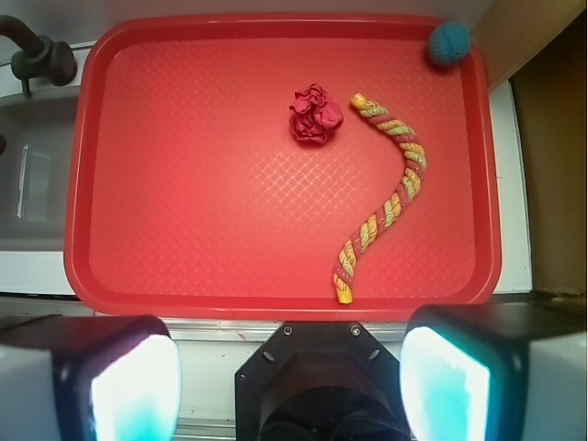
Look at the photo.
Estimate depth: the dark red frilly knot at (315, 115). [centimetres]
25.8 centimetres.
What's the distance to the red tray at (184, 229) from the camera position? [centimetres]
28.5 centimetres.
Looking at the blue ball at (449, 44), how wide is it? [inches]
1.5 inches.
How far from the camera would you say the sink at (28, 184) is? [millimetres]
294 millimetres.
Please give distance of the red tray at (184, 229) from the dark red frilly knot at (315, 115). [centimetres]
15.7 centimetres.
